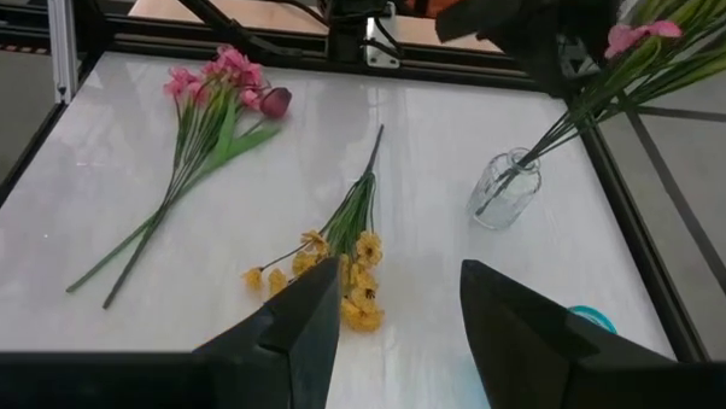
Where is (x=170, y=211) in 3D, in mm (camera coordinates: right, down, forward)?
(-213, 8, 433)

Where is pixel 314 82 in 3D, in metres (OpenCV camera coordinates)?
(-0.073, -0.182, 0.582)

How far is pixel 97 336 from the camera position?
352 mm

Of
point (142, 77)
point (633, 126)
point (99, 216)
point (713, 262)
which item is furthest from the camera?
point (633, 126)

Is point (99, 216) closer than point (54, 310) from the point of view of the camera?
No

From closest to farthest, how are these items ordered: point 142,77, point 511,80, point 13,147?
point 13,147 → point 142,77 → point 511,80

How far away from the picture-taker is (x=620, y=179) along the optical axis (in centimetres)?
51.7

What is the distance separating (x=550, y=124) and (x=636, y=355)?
59.8 cm

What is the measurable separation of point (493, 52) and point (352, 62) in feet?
0.805

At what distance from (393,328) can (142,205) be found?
0.305m

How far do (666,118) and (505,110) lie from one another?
1.987 m

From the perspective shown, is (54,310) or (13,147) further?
(13,147)

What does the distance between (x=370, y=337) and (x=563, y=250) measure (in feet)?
0.840

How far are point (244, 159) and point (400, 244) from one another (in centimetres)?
22.0

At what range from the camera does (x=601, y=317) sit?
0.277 metres

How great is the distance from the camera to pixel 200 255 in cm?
40.8

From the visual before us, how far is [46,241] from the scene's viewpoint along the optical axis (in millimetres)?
398

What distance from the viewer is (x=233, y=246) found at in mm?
417

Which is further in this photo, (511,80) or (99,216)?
(511,80)

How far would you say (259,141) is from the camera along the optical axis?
1.646ft

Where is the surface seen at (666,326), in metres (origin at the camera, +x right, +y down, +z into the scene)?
(0.326, 0.131, 0.411)

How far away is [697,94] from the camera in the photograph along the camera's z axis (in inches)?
84.48

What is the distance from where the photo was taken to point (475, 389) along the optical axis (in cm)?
36.1
